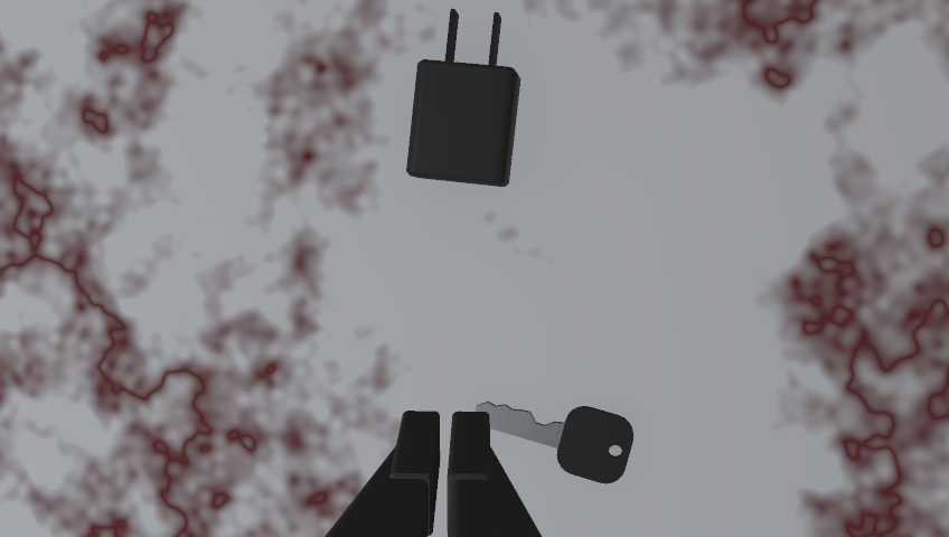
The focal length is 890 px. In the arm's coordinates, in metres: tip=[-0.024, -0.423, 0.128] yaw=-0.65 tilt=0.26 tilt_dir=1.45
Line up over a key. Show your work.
Key: at (572, 439)
Where the gripper would land: (508, 352)
Offset right in the image ≈ 0.020 m
Offset up in the image ≈ -0.025 m
Image right, in the arm's axes = (cos(yaw), sin(yaw)) = (cos(-0.65), sin(-0.65)) = (0.796, -0.605)
Image up, in the arm's axes = (-sin(yaw), cos(yaw)) = (0.605, 0.796)
Move = offset right × image right + offset up × image up = 0.020 × (0.796, -0.605) + (-0.025) × (0.605, 0.796) = (0.001, -0.032) m
New position = tip + move = (-0.024, -0.423) + (0.001, -0.032) = (-0.023, -0.455) m
Length of the move = √(0.001² + (-0.032)²) = 0.032 m
Lined up to begin with (within 0.02 m)? 0.032 ≥ 0.02, so no
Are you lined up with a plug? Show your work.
Plug: at (463, 116)
Where the gripper would land: (508, 352)
Offset right in the image ≈ -0.011 m
Offset up in the image ≈ 0.069 m
Image right, in the arm's axes = (cos(yaw), sin(yaw)) = (cos(-0.65), sin(-0.65)) = (0.796, -0.605)
Image up, in the arm's axes = (-sin(yaw), cos(yaw)) = (0.605, 0.796)
Move = offset right × image right + offset up × image up = -0.011 × (0.796, -0.605) + 0.069 × (0.605, 0.796) = (0.033, 0.062) m
New position = tip + move = (-0.024, -0.423) + (0.033, 0.062) = (0.009, -0.361) m
Length of the move = √(0.033² + 0.062²) = 0.070 m
Lined up (within 0.02 m)? 0.070 ≥ 0.02, so no
